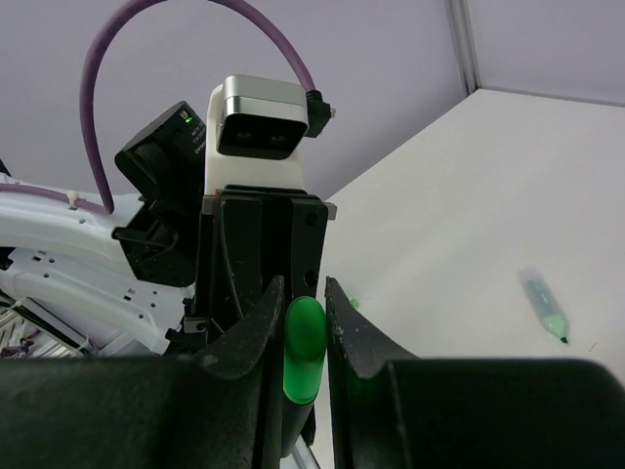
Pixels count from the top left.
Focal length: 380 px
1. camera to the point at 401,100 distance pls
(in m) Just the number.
0.857
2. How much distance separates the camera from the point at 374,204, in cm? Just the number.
71.2
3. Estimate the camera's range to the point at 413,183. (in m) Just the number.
0.710
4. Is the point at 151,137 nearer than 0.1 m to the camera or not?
no
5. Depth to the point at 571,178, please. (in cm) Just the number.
56.0
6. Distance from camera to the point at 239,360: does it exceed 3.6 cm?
yes
